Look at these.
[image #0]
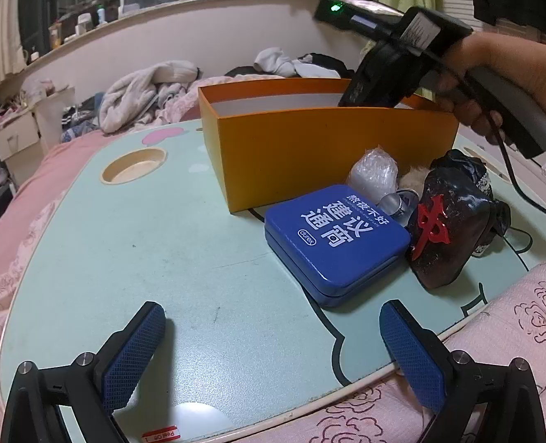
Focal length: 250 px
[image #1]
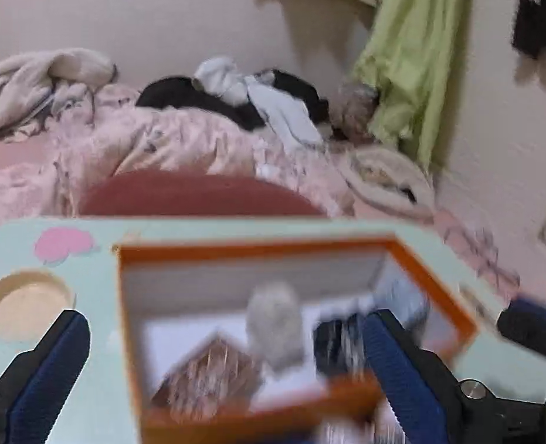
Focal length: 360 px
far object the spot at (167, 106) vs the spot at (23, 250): The spot at (167, 106).
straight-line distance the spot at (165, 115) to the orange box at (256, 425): 59.9 centimetres.
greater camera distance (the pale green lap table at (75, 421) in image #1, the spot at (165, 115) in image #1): The spot at (165, 115) in image #1.
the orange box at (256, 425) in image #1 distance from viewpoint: 15.8 centimetres.
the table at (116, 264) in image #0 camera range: 13.9 centimetres.
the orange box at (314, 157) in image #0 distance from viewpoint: 16.0 centimetres.
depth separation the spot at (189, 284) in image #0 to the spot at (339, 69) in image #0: 91.3 centimetres.
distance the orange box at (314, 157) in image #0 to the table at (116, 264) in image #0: 14.6 centimetres.
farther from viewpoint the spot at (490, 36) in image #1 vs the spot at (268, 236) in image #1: The spot at (490, 36) in image #1.
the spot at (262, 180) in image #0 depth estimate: 16.1 centimetres.
